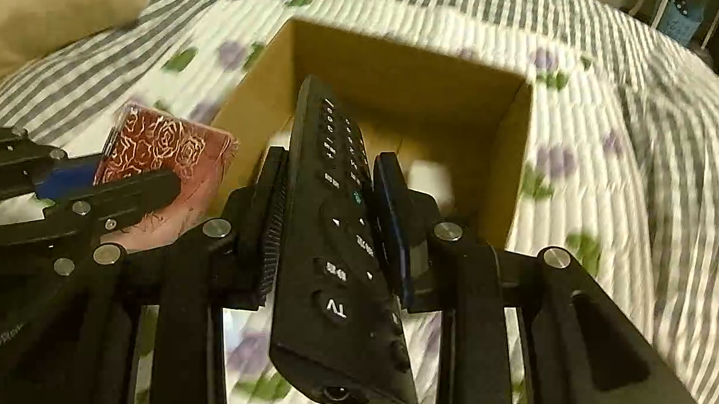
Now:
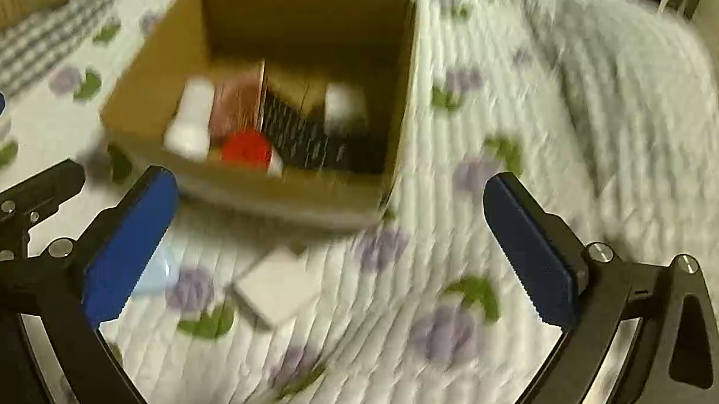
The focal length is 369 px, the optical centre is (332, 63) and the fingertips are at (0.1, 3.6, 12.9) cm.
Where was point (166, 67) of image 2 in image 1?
[251, 122]
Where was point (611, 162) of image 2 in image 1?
[679, 278]
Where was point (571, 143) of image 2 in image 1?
[647, 252]
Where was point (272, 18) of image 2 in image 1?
[369, 77]
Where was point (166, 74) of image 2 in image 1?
[252, 124]
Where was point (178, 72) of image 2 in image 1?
[263, 124]
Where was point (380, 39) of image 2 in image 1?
[479, 115]
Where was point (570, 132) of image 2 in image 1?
[648, 239]
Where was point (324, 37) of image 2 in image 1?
[420, 105]
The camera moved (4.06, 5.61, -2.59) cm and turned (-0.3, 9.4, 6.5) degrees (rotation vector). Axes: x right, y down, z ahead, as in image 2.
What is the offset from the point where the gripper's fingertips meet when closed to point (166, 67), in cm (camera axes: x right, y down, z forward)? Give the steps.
Same point in image 1: (251, 122)
Lens distortion: small
Without the rotation = (251, 122) rotated by (0.3, -9.4, -6.5) degrees = (192, 136)
Parallax in y = 136 - 67 = 69 px
Pixels from centre = 136 - 63 = 73 px
Depth = (focal length * move down - pixels from centre * move ahead) / parallax = (369 * 5.61 - 73 * (-2.59)) / 69 = (2070.09 - (-189.07)) / 69 = 2259.16 / 69 = 32.7 cm
Right of the camera ≈ -15.9 cm
Down from the camera ≈ 0.4 cm
Offset = (right, down, depth) - fingertips = (-15.9, 0.4, 32.7) - (0.1, 3.6, 12.9) = (-16.0, -3.2, 19.8) cm
Would the fingertips close on that exact spot? no
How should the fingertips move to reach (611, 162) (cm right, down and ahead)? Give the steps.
Same point in image 1: (679, 278)
Lens distortion: too large to triangulate
Depth by eye ≈ 20.6 cm
Right of the camera ≈ 20.4 cm
Down from the camera ≈ 7.3 cm
Offset = (right, down, depth) - fingertips = (20.4, 7.3, 20.6) - (0.1, 3.6, 12.9) = (20.3, 3.7, 7.7) cm
Would the fingertips close on that exact spot? no
